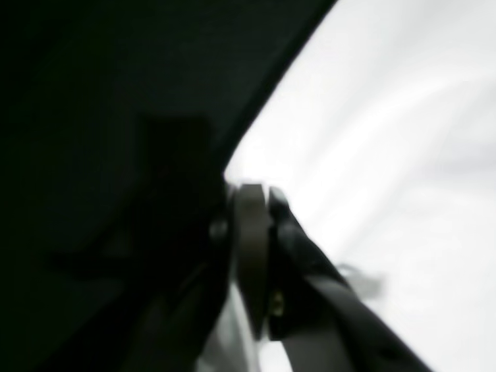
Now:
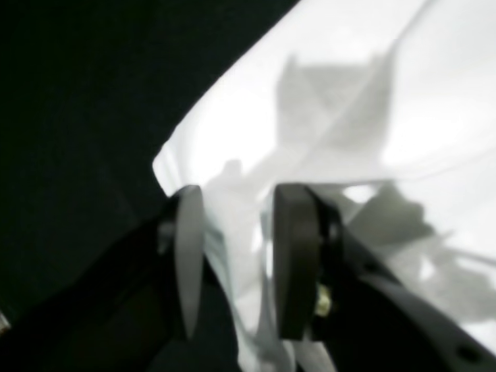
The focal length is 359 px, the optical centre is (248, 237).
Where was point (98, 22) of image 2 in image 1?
[165, 237]
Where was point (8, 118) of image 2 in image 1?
[8, 294]
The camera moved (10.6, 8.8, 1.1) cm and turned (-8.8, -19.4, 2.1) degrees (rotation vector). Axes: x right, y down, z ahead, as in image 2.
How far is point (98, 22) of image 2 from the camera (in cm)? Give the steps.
Same point in image 1: (165, 237)
Lens distortion: small
Corrected for the turn = (165, 237) rotated by (8.8, 19.4, -2.1) degrees = (287, 182)
Disparity in x = 287 - 98 = 189 px
Pixels from centre = 287 - 248 = 39 px
Depth = (focal length * move right - pixels from centre * move ahead) / disparity = (359 * 10.6 - 39 * 1.1) / 189 = (3805.4 - 42.9) / 189 = 3762.5 / 189 = 19.9 cm
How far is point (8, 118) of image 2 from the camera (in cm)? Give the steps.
Same point in image 1: (8, 294)
Lens distortion: small
Corrected for the turn = (8, 294) rotated by (8.8, 19.4, -2.1) degrees = (159, 239)
Disparity in x = 159 - 8 = 151 px
Pixels from centre = 159 - 248 = -89 px
Depth = (focal length * move right - pixels from centre * move ahead) / disparity = (359 * 10.6 - (-89) * 1.1) / 151 = (3805.4 - (-97.9)) / 151 = 3903.3 / 151 = 25.8 cm
